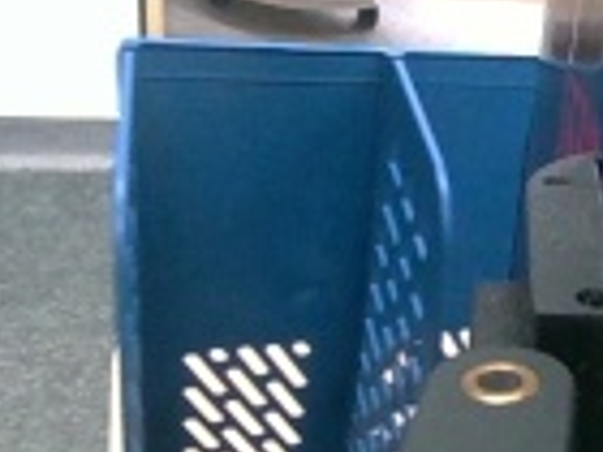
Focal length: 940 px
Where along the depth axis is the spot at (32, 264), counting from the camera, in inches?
58.3 in.
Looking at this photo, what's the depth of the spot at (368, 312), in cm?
35.4 cm.
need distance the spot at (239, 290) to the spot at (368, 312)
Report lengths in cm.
4.9 cm.
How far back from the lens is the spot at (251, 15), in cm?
211.4 cm.
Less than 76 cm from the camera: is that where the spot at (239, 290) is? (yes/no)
Yes.
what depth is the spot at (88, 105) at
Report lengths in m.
1.659 m.
